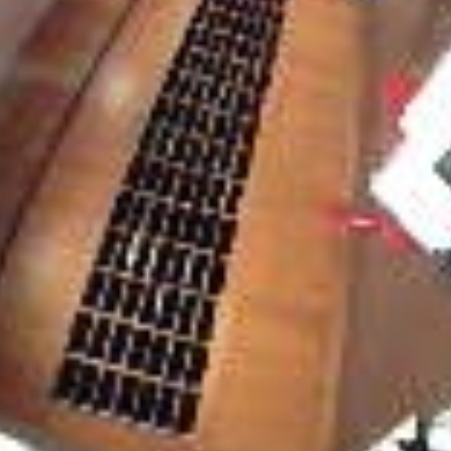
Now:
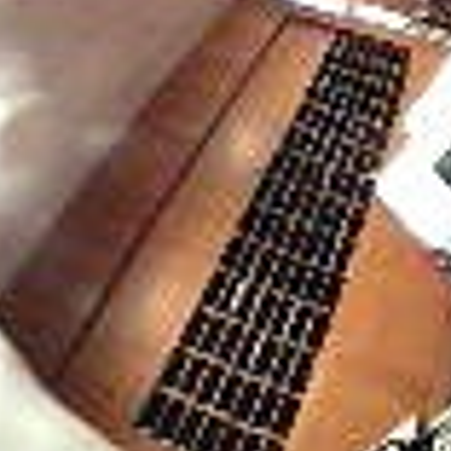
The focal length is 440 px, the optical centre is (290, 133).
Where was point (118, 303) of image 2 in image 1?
[11, 274]
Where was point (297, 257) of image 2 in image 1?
[188, 204]
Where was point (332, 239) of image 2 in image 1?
[221, 183]
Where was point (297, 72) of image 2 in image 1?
[174, 14]
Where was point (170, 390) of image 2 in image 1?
[79, 355]
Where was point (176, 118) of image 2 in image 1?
[50, 69]
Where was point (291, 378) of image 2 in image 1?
[196, 328]
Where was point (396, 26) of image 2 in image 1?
out of view
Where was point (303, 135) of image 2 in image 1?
[183, 80]
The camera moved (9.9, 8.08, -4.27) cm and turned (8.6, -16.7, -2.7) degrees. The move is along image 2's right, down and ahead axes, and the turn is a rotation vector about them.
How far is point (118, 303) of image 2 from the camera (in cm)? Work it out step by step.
In image 1: (11, 274)
Lens distortion: too large to triangulate
Estimated depth ≈ 285.4 cm
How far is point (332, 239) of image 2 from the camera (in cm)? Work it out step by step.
In image 1: (221, 183)
Lens distortion: small
Without the rotation = (221, 183) rotated by (-8.6, 16.7, 2.7) degrees = (346, 251)
Disparity in x = 346 - 332 = 14 px
Pixels from centre = 346 - 290 = 56 px
Depth = (focal length × move right - pixels from centre × move ahead) / disparity = (440 × 9.9 - 56 × (-4.27)) / 14 = (4356 - (-239.12)) / 14 = 4595.12 / 14 = 328.2 cm
